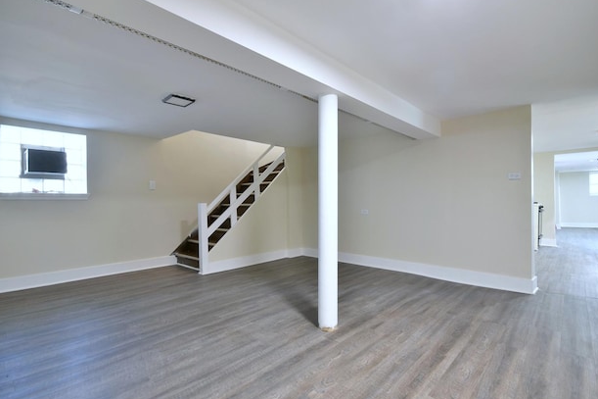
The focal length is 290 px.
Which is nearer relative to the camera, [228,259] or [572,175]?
[228,259]

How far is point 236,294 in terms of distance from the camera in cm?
372

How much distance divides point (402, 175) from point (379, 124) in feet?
4.81

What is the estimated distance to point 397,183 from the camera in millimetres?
4929

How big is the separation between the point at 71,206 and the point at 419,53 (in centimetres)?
497

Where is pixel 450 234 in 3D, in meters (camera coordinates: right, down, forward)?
(2.28, 0.53, 4.36)

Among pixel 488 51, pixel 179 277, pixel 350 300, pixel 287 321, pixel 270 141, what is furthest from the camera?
pixel 270 141

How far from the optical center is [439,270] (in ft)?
14.6

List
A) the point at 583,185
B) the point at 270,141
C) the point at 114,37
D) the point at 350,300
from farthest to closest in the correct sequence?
the point at 583,185
the point at 270,141
the point at 350,300
the point at 114,37

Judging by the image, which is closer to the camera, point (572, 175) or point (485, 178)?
point (485, 178)

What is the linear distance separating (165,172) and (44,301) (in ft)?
8.49

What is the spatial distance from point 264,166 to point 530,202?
5263 mm

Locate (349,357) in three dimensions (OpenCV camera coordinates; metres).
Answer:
(0.39, 1.22, 2.25)

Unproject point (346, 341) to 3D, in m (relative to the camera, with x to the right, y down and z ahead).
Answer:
(0.41, 1.22, 2.50)

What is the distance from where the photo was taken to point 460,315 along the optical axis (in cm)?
305

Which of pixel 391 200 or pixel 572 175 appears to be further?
pixel 572 175

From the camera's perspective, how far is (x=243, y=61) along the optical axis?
6.65ft

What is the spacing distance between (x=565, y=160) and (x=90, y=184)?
38.8 ft

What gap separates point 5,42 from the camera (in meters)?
2.04

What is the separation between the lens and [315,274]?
4669 millimetres

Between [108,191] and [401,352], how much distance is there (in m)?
4.73

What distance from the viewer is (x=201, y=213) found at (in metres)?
4.73

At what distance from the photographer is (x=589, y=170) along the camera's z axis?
11293 mm
